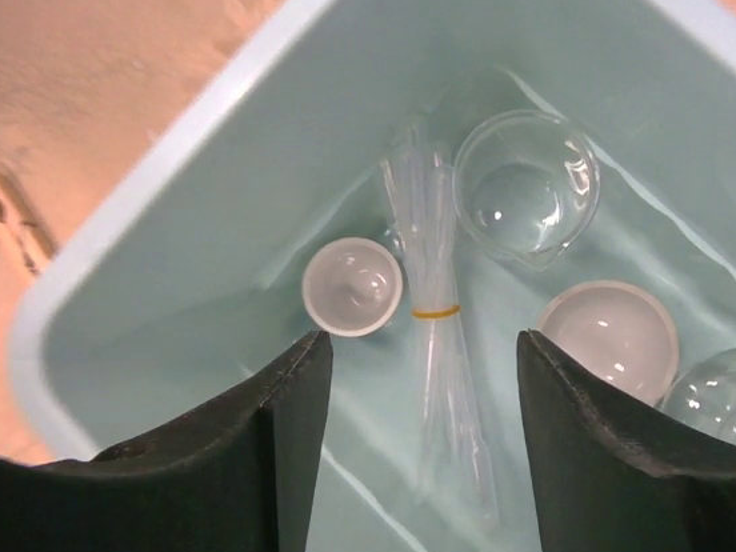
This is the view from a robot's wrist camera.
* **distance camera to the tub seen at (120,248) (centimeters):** 17
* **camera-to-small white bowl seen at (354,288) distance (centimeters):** 27
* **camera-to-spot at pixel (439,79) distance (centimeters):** 24
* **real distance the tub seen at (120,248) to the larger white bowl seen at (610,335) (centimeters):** 20
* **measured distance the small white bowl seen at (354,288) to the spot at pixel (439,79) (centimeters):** 10
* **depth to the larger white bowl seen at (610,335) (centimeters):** 26
